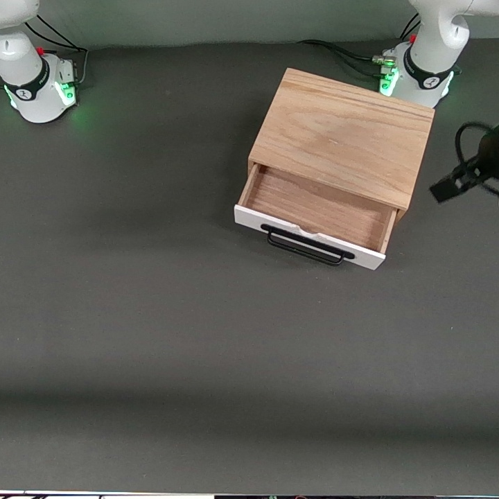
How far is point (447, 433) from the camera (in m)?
0.945
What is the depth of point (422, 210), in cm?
112.6
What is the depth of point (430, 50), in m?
1.047
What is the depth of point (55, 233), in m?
1.148
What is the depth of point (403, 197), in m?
0.910
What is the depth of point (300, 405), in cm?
98.3
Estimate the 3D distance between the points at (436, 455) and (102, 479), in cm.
69.8
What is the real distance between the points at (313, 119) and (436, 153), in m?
0.413
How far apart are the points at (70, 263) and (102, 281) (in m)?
0.094
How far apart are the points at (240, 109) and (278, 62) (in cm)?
19.5
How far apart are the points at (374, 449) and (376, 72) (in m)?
0.969
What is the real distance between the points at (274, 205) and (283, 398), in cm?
42.5
